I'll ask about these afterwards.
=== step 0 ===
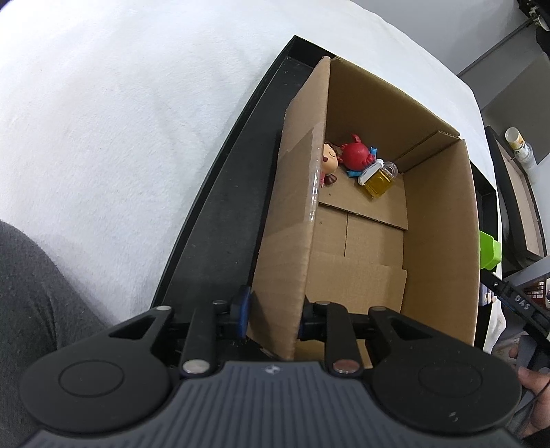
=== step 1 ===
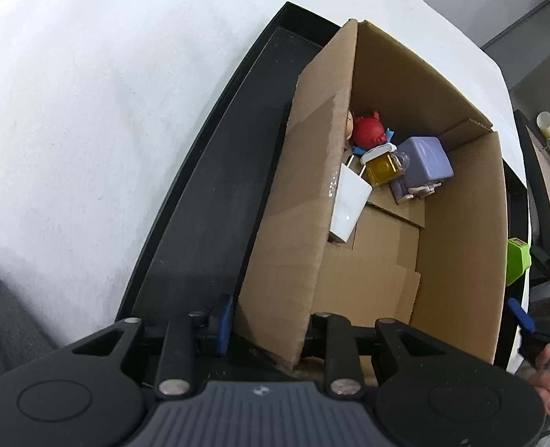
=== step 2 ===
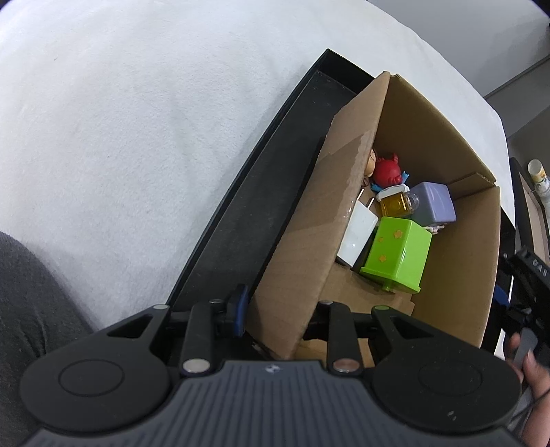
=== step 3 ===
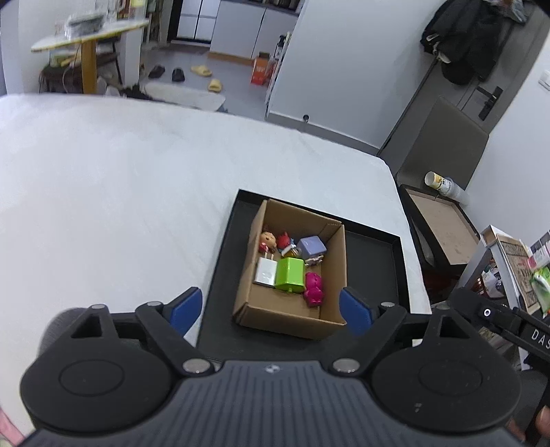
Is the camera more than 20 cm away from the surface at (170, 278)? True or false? true
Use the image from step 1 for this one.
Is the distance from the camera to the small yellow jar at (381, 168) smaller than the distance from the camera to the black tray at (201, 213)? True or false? false
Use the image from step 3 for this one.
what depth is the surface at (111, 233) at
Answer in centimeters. 41.4 cm
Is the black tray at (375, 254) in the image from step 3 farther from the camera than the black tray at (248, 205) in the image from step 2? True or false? true
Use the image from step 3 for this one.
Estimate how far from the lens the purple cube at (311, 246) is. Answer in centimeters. 45.2 cm
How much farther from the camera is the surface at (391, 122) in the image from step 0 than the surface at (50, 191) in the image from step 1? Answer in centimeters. 3.3 cm
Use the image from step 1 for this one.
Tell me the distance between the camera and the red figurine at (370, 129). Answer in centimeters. 21.6 cm
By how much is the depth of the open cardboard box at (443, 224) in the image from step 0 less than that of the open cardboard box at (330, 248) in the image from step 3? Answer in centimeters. 28.0 cm
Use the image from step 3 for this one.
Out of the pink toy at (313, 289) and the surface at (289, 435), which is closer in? the surface at (289, 435)
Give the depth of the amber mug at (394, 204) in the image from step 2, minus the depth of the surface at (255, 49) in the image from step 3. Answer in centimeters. -188.7 cm
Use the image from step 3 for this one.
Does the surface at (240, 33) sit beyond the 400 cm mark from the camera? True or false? false
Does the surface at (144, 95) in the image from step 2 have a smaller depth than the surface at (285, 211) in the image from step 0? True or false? false
